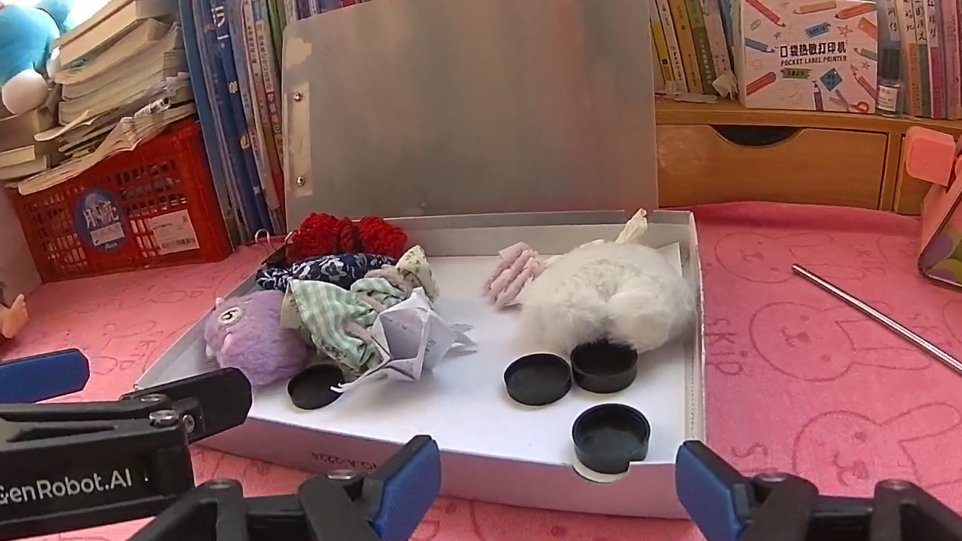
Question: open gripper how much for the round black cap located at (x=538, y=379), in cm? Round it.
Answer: Close to 3 centimeters.

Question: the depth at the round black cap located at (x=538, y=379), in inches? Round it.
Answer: 11 inches from the camera.

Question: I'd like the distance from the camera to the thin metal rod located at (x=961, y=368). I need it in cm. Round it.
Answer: 25 centimeters or so.

